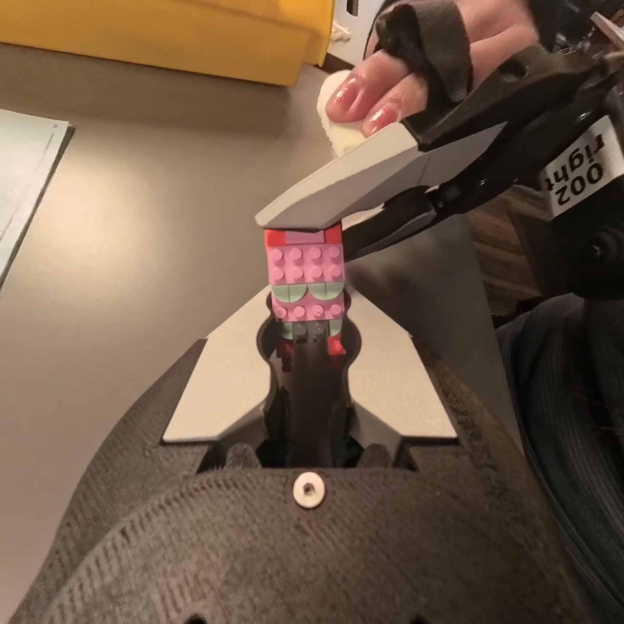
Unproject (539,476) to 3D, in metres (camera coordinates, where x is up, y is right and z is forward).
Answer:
(-0.137, 0.190, 0.218)

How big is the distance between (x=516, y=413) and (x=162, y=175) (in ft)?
1.212

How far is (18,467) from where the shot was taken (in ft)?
0.357

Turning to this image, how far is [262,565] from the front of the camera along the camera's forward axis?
41 mm

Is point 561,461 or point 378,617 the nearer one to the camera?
point 378,617

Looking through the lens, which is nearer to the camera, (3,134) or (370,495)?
(370,495)

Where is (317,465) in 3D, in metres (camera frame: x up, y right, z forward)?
(-0.085, 0.003, 0.145)

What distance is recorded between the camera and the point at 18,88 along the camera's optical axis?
7.17 inches

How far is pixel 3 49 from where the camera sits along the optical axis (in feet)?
0.628

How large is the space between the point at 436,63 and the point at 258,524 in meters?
0.144

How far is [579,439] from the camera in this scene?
0.198 metres

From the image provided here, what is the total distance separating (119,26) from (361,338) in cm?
30.1

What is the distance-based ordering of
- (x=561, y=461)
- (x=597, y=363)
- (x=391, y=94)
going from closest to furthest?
1. (x=391, y=94)
2. (x=597, y=363)
3. (x=561, y=461)

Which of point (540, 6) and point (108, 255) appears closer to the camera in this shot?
point (540, 6)

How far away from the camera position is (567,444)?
0.204 metres

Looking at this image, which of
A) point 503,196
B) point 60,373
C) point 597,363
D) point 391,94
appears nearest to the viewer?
point 391,94

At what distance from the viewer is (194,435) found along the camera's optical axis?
63 millimetres

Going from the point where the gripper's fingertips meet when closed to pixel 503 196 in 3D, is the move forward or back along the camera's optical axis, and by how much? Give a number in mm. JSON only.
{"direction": "forward", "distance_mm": 1607}

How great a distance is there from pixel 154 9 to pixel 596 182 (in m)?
0.311

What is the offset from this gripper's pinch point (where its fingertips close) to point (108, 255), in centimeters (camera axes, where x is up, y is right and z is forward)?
(1.8, -12.1, 0.3)

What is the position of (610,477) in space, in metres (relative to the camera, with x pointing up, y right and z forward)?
(-0.115, 0.206, 0.181)

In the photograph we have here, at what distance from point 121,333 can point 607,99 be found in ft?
0.846

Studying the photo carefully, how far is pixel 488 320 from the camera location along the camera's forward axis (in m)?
0.236

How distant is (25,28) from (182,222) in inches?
7.28

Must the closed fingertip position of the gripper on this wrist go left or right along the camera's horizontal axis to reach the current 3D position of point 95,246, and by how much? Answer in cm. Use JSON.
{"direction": "left", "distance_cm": 12.9}

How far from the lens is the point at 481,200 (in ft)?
0.524

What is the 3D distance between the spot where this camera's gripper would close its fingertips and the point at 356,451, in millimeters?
101
